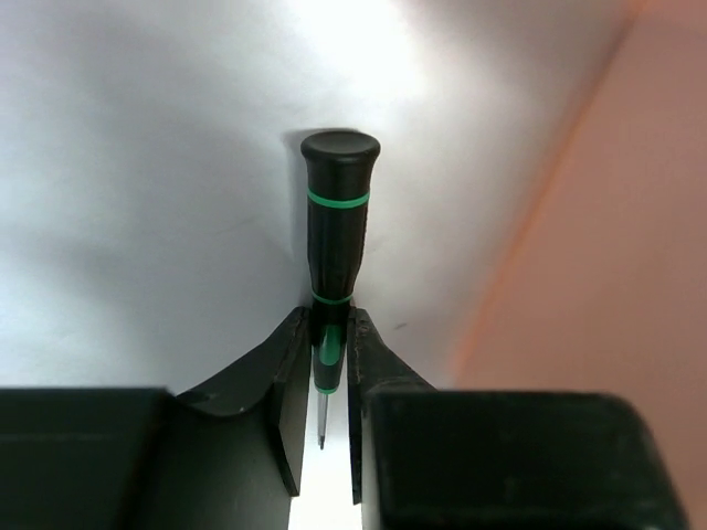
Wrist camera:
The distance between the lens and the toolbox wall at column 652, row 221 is four inches.
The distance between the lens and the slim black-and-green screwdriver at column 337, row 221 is five inches.
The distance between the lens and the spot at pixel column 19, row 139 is four inches.
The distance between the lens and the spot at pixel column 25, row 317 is five inches.
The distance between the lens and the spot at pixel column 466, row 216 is five inches.
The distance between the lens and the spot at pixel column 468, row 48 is four inches.
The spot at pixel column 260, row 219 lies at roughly five inches from the camera.
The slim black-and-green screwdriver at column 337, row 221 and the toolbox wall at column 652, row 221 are three inches apart.
